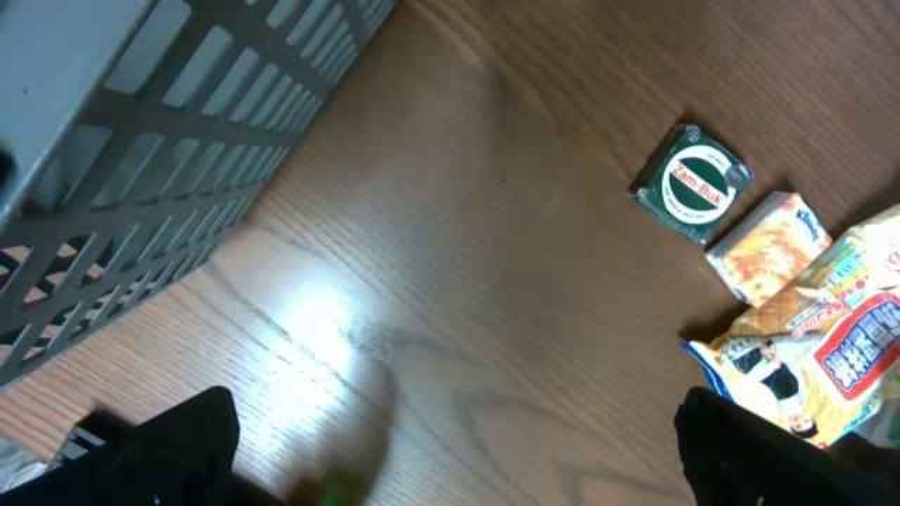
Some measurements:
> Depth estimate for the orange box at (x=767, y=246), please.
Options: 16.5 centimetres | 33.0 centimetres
33.0 centimetres
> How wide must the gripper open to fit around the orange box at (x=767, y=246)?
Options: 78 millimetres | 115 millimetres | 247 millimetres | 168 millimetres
78 millimetres
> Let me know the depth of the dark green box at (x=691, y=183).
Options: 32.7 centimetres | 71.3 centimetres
32.7 centimetres
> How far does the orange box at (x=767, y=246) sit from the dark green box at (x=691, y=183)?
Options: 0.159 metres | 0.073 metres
0.073 metres
